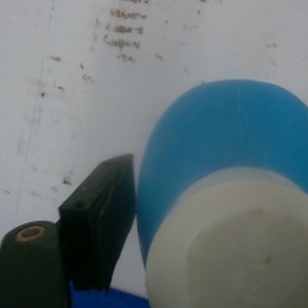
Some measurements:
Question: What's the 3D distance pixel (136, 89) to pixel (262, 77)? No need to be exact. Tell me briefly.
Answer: About 10 centimetres apart.

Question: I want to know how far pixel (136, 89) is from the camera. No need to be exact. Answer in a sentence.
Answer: It's 23 centimetres away.

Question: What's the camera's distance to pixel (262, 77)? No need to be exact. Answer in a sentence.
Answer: The depth is 21 centimetres.

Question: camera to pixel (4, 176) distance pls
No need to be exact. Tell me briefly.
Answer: Looks like 27 centimetres.

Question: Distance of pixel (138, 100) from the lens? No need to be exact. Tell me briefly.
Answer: Around 23 centimetres.

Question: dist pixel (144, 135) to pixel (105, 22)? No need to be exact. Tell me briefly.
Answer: Around 10 centimetres, point to point.

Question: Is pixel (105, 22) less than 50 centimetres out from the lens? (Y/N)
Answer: Y.

